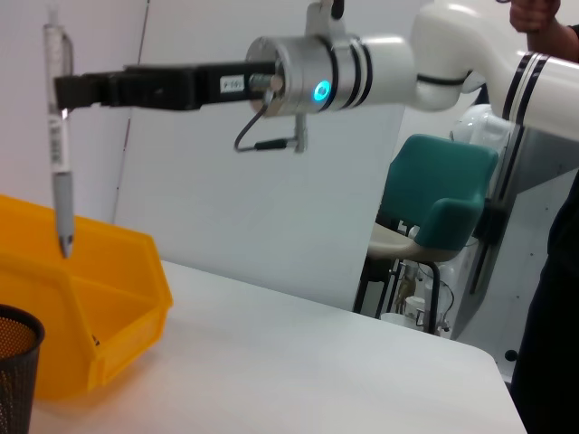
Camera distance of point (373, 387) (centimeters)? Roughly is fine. 60 centimetres
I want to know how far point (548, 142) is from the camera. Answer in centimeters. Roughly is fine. 192 centimetres
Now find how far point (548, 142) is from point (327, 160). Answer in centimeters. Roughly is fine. 141 centimetres
